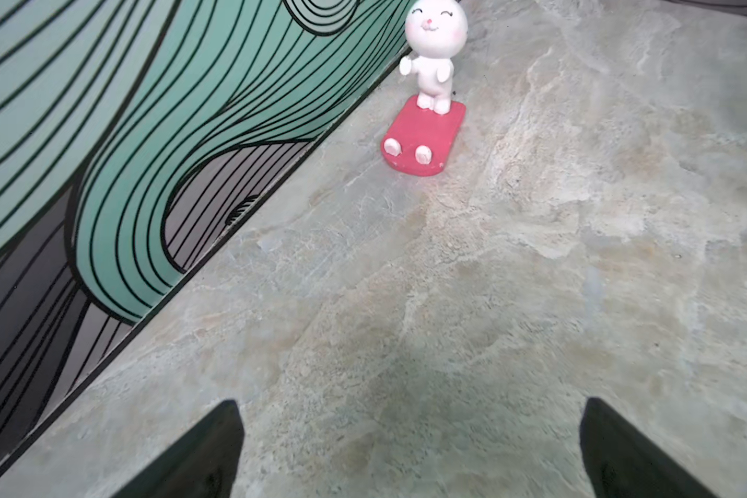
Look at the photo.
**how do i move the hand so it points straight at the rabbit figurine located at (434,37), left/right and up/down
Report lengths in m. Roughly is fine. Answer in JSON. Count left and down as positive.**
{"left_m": -0.02, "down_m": -0.08}

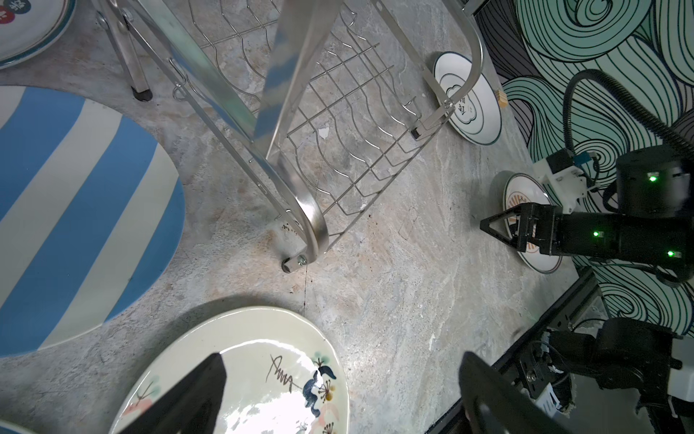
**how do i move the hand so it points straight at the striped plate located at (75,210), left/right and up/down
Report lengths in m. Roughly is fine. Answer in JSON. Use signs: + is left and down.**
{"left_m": 0.23, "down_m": 0.00}

